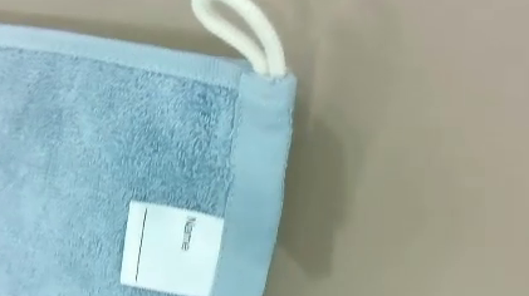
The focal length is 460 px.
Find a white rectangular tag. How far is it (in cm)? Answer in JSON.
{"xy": [174, 250], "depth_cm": 16.6}
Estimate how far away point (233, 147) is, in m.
0.153
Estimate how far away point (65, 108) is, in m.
0.156
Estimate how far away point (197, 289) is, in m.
0.169
